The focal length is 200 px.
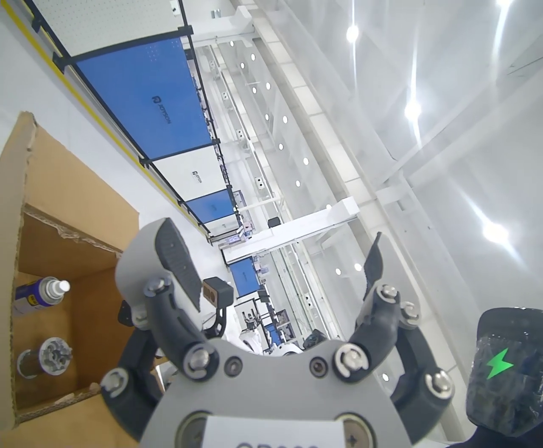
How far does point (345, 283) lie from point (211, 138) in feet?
20.294

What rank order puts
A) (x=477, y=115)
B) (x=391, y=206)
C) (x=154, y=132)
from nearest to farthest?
(x=154, y=132) < (x=477, y=115) < (x=391, y=206)

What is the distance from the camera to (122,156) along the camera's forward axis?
2.267 m

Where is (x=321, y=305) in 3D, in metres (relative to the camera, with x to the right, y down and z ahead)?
(1.573, 2.828, 7.013)

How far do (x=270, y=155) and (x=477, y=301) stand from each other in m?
7.240

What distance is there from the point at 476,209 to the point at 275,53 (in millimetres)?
6684

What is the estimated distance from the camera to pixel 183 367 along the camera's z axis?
0.197 feet

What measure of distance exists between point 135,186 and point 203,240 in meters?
2.701

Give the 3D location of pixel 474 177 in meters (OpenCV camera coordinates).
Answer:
(3.430, -0.797, 3.299)

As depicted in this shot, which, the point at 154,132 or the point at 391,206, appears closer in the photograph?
the point at 154,132

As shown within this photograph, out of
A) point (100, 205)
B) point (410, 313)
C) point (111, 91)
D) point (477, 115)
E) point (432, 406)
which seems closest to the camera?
point (432, 406)

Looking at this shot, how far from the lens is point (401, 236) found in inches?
195.99

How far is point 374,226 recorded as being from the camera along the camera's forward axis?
16.862 feet

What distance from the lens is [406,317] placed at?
7.6 cm

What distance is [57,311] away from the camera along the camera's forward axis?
369 millimetres

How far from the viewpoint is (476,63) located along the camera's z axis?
8.766 feet

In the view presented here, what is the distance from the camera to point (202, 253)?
14.700 ft

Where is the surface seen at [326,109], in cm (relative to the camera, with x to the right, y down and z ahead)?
(143.1, -330.7, 576.6)

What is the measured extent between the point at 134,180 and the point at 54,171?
2596mm

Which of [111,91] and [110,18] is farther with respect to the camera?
[111,91]

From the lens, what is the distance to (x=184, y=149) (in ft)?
9.374

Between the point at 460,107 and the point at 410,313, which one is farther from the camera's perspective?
the point at 460,107

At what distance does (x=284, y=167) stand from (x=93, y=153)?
6.482 metres
